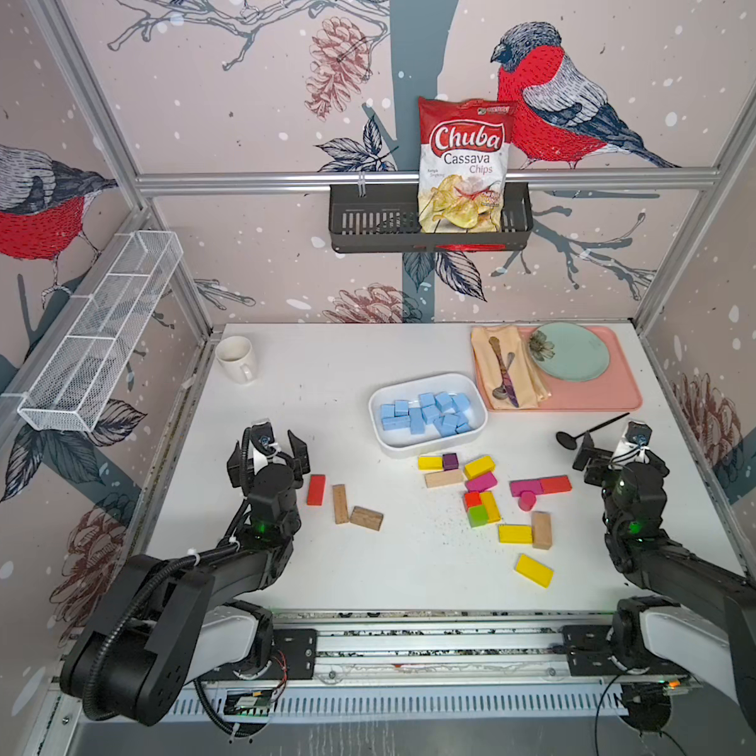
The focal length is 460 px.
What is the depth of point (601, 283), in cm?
117.8
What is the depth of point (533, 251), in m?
1.098
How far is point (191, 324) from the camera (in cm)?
121.6
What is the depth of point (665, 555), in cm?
61.0
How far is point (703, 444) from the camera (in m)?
1.033
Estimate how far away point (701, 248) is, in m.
1.034
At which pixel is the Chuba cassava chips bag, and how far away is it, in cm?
(462, 174), 86.4 cm
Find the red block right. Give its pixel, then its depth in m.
(553, 484), 0.922 m
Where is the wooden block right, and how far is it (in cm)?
(542, 521), 86.8 cm
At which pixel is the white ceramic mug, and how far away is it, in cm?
(233, 352), 107.5 cm
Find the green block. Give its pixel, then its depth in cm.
(478, 514), 88.6 cm
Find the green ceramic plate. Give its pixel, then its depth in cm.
(570, 352), 115.0 cm
